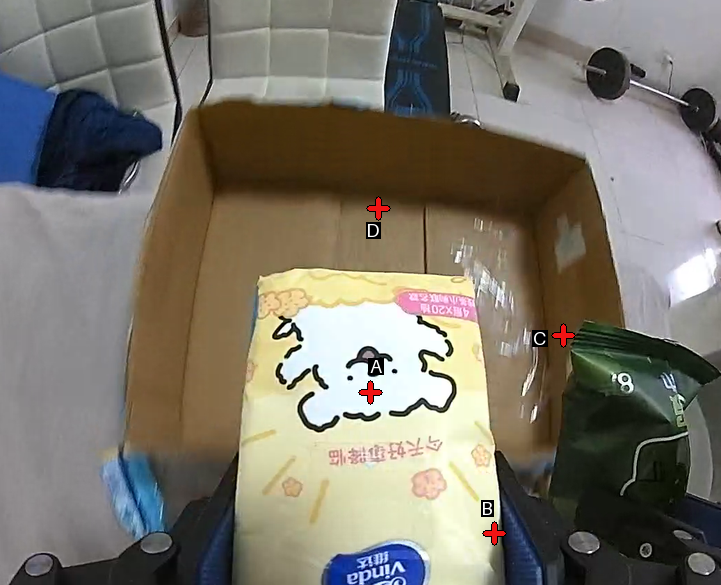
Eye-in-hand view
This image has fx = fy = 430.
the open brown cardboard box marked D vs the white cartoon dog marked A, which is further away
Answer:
The open brown cardboard box
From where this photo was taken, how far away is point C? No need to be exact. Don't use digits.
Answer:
Thirty-four centimetres
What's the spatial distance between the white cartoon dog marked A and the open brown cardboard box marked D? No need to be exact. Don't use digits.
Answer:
Thirty-one centimetres
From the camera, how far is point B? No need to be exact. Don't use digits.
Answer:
Eight centimetres
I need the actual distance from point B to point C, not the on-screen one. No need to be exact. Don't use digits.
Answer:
Thirty centimetres
